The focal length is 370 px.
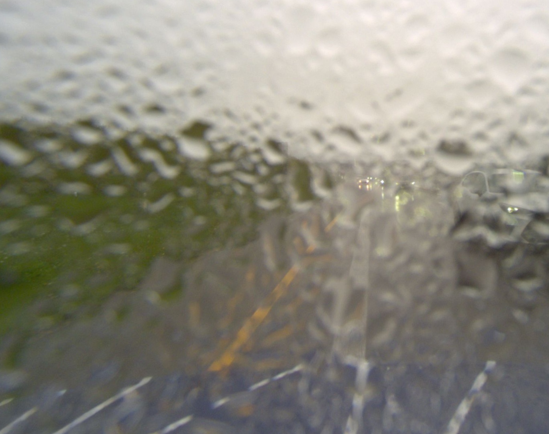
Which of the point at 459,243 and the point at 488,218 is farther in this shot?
the point at 459,243

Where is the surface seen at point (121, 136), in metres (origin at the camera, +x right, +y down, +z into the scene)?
(-13.57, -7.84, 38.90)

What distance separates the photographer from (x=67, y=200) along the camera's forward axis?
28.6 metres

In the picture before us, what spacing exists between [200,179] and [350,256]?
32669 millimetres

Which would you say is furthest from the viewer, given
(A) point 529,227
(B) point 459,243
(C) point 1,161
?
(C) point 1,161

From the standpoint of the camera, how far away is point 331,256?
298 inches

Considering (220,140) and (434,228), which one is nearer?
(434,228)

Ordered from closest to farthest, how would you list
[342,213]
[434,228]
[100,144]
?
[434,228], [342,213], [100,144]

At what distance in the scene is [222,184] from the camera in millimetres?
39785

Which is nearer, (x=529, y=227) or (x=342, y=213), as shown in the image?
(x=529, y=227)

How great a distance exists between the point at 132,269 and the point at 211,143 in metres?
42.0

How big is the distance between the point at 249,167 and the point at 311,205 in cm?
421

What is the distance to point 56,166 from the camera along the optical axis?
101 feet

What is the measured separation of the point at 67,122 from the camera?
35650mm

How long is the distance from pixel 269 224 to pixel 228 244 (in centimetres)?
401

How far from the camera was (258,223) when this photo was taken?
1283 cm

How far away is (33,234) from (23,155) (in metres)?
17.2

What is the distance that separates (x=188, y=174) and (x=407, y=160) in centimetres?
4454

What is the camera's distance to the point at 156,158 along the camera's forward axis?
3878 cm

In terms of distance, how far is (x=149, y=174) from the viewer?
35.5 m

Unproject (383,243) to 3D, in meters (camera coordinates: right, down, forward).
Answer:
(2.59, 0.65, 8.30)

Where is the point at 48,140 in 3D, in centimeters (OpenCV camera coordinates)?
(-1647, -607, 3316)

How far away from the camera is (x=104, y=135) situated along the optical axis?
3730 cm
